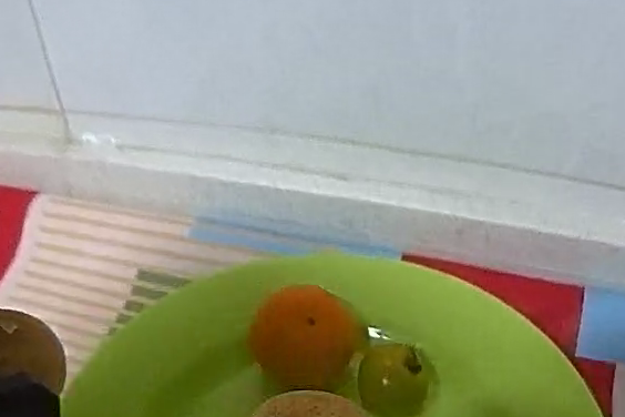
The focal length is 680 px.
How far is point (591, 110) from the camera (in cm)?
25.1
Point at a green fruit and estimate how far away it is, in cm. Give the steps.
Pixel: (395, 372)
Opposite edges: (358, 375), (430, 385)
Apparent size = √((430 - 358)² + (385 - 375)²) = 73 px
Physical size ≈ 2.8 cm
Depth = focal length × physical size / apparent size = 680 × 2.8 / 73 = 26.1 cm
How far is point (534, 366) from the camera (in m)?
0.26
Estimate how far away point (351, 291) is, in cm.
29.5
